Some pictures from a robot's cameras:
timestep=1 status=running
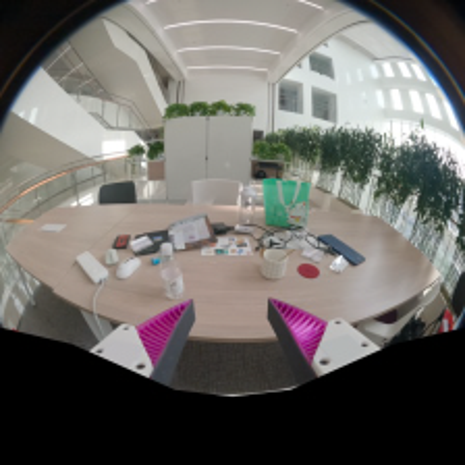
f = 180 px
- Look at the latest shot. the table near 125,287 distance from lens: 50 cm
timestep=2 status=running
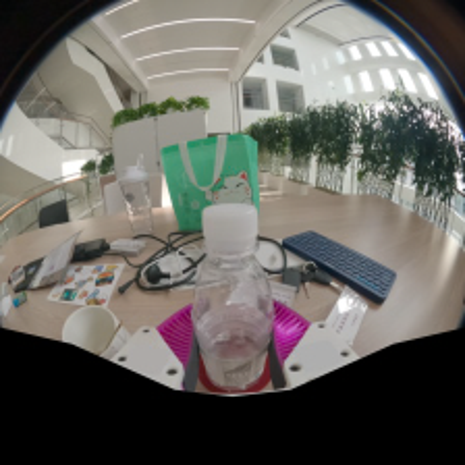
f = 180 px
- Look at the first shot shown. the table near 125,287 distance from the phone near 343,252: 91 cm
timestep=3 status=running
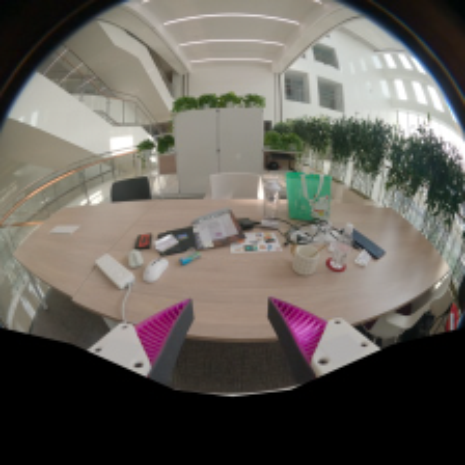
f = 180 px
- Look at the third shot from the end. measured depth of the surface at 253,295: 53 cm
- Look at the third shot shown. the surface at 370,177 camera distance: 220 cm
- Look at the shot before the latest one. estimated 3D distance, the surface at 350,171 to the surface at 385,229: 203 cm
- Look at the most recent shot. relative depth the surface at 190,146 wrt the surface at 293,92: -226 cm
